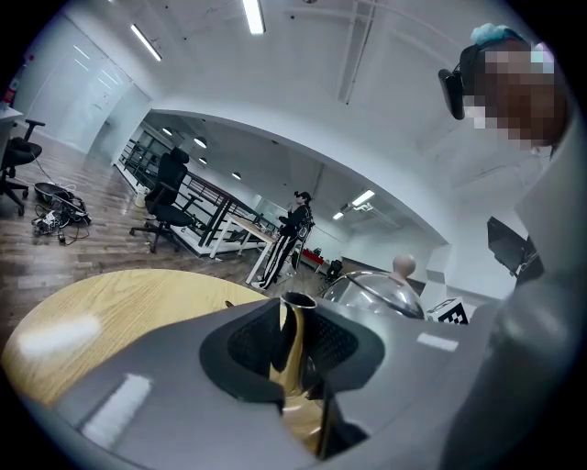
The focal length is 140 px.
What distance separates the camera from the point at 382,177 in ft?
5.622

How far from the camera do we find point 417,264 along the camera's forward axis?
100.48 inches

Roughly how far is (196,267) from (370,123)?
11.019 feet

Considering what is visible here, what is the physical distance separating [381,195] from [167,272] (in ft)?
7.800

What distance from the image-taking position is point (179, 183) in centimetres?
145.3

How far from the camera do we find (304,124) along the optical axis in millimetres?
1837

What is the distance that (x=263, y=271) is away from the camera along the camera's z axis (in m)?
2.739

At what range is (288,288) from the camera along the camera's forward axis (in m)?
2.639

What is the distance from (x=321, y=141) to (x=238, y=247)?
106.54 inches

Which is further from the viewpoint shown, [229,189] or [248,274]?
[229,189]

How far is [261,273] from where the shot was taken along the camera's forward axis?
2597mm

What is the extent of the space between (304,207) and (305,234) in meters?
0.416

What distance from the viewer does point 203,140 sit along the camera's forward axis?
12.440 feet

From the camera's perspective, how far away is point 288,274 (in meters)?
3.596

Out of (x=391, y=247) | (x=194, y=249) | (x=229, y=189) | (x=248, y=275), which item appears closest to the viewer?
(x=194, y=249)

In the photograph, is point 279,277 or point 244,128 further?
point 279,277

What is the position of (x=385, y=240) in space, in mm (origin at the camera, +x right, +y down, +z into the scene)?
(3100, 243, 4094)

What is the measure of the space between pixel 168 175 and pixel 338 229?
573.9cm

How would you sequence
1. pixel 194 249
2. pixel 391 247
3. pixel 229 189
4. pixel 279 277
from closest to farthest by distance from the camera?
pixel 194 249 < pixel 279 277 < pixel 391 247 < pixel 229 189

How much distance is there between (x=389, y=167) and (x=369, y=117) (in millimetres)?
998

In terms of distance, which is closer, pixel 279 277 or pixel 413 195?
pixel 413 195

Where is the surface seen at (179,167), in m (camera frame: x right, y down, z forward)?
(-1.429, -0.837, 1.363)

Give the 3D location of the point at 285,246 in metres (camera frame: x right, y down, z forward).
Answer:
(-0.098, 0.187, 2.004)
